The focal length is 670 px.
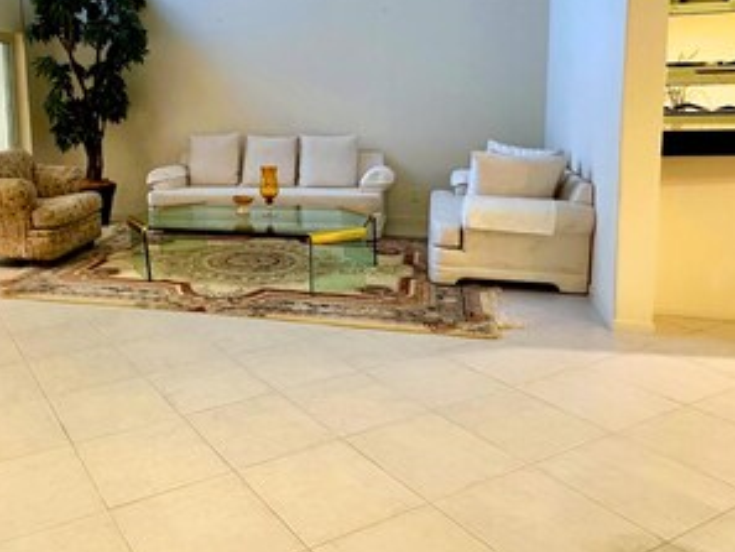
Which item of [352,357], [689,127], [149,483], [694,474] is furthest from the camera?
[689,127]

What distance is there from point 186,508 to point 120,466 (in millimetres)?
363

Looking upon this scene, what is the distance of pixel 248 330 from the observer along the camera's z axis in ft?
12.6

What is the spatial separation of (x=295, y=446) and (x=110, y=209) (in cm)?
471

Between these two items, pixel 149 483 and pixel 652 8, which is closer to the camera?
pixel 149 483

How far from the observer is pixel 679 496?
104 inches

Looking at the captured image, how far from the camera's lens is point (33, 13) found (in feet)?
20.8

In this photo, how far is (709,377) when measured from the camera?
144 inches

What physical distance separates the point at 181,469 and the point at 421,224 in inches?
187

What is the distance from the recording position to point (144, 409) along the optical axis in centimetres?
288

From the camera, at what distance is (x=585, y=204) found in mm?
4604

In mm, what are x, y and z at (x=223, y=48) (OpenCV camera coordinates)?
(-1495, -2365, 6616)

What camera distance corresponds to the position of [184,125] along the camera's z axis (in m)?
6.86

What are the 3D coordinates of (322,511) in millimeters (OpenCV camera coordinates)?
(-177, 745, 2334)

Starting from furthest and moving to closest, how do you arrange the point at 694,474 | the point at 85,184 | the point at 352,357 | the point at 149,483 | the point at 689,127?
1. the point at 85,184
2. the point at 689,127
3. the point at 352,357
4. the point at 694,474
5. the point at 149,483

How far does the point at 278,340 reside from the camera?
12.3 ft

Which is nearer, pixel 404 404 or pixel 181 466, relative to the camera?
pixel 181 466

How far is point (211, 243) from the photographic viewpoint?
226 inches

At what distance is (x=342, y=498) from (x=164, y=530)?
601 millimetres

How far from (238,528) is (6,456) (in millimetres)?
983

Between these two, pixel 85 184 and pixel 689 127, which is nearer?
pixel 689 127

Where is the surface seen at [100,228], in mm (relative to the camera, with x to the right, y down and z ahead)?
(-2457, -417, 5801)

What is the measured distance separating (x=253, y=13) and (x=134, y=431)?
16.6 ft
